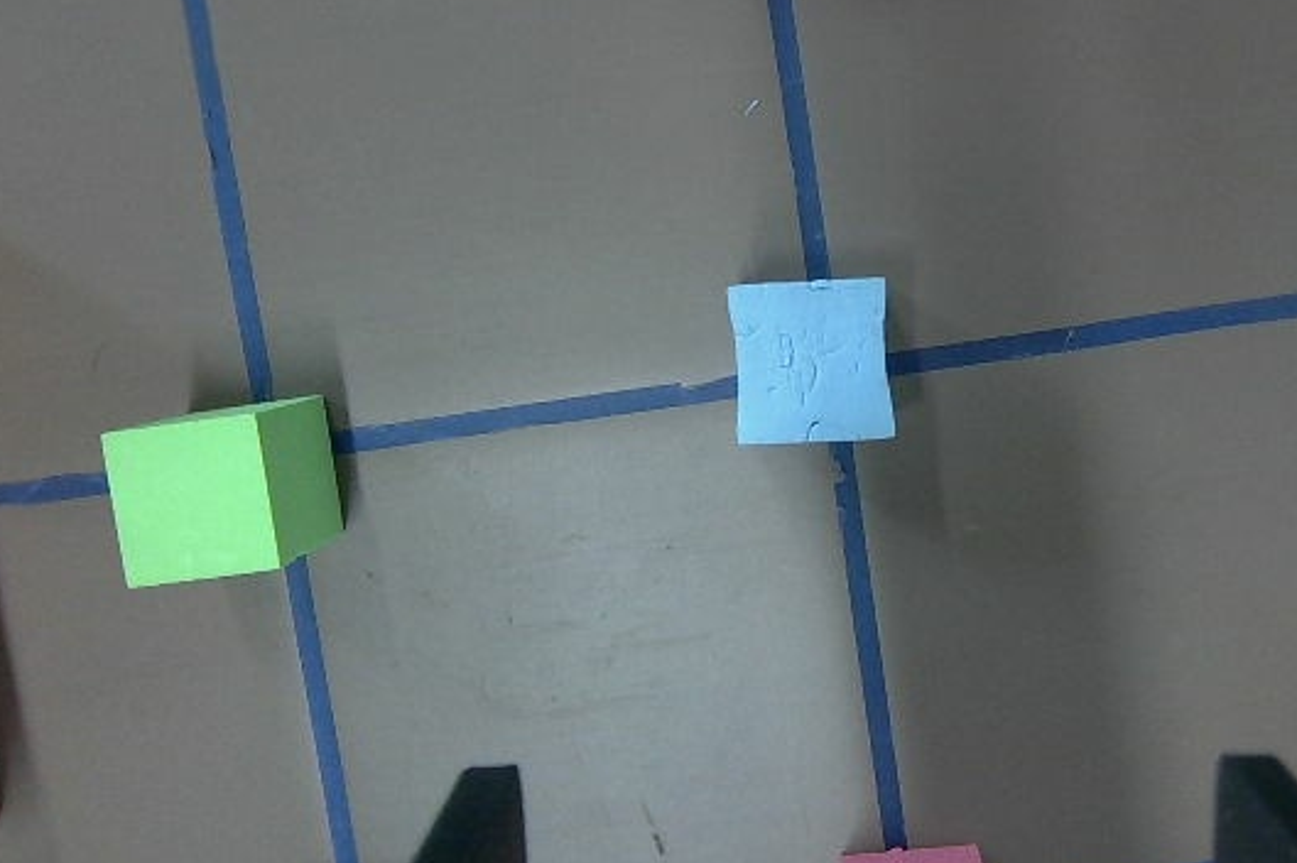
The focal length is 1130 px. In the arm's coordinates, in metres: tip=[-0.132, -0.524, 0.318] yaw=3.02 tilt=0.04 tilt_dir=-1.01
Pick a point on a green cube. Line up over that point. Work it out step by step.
Green cube: pixel (224, 491)
Spot straight below the gripper: (825, 457)
Gap right in the image ≈ -0.232 m
Gap up in the image ≈ -0.005 m
Image right, in the arm's axes = (cos(yaw), sin(yaw)) = (cos(3.02), sin(3.02)) = (-0.993, 0.121)
Image up, in the arm's axes = (-sin(yaw), cos(yaw)) = (-0.121, -0.993)
Move = gap right × image right + gap up × image up = -0.232 × (-0.993, 0.121) + (-0.005) × (-0.121, -0.993) = (0.231, -0.023) m
Target = tip + move = (-0.132, -0.524) + (0.231, -0.023) = (0.099, -0.547) m
Distance to move = √(0.231² + (-0.023)²) = 0.232 m
Lined up already (within 0.02 m)? 0.232 ≥ 0.02, so no
